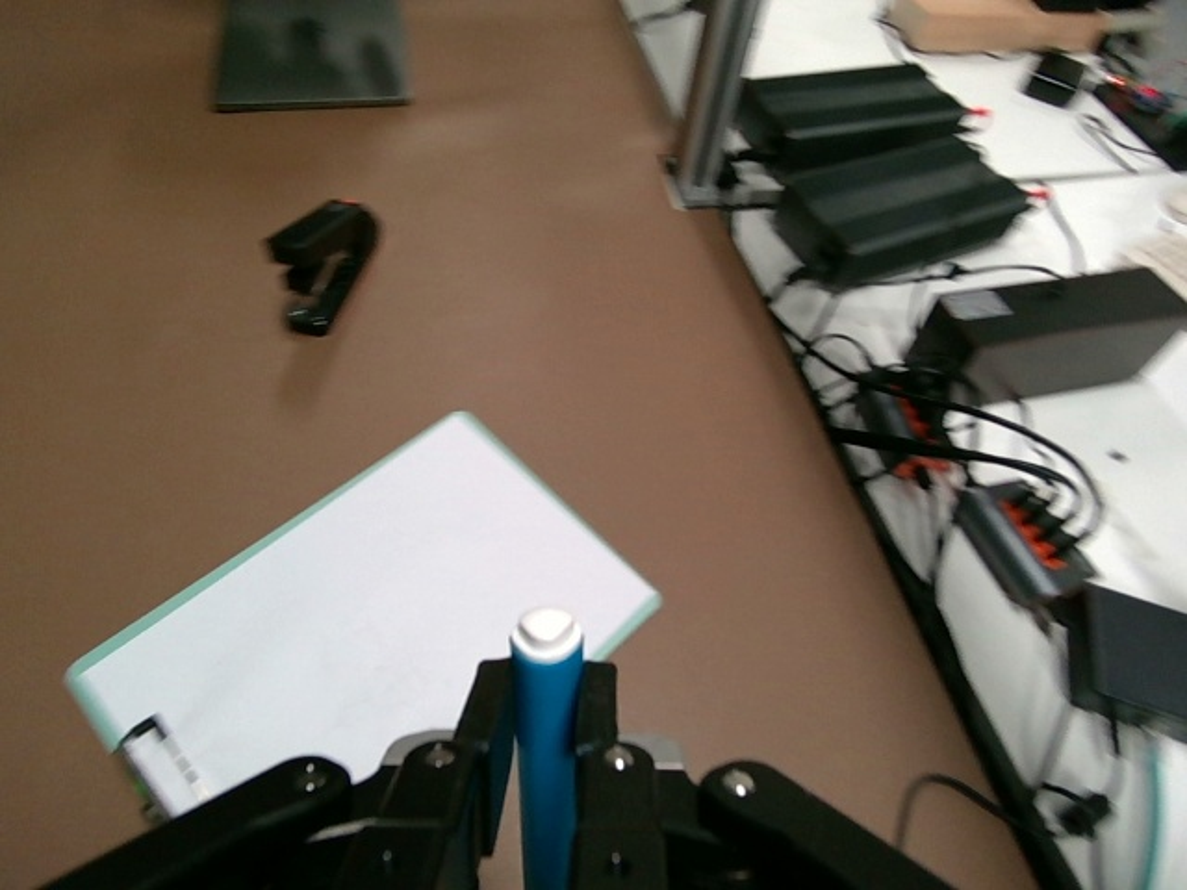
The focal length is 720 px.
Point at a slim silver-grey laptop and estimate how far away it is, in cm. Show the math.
Pixel: (293, 54)
Edges: (219, 55), (405, 55)
Span in pixels = 405 − 219 = 186 px
True span ≈ 20.9 cm
Depth = focal length × true span / span in pixels = 720 × 20.9 / 186 = 80.9 cm
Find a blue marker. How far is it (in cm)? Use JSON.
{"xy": [546, 640], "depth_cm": 14.7}
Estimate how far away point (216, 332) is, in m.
0.60
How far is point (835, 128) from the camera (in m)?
0.78
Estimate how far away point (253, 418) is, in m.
0.55
